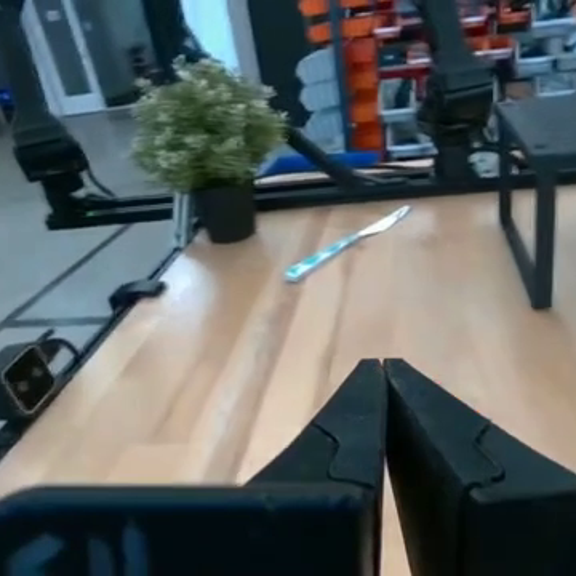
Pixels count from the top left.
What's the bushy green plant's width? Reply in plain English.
About 6.0 inches, judging by the image.
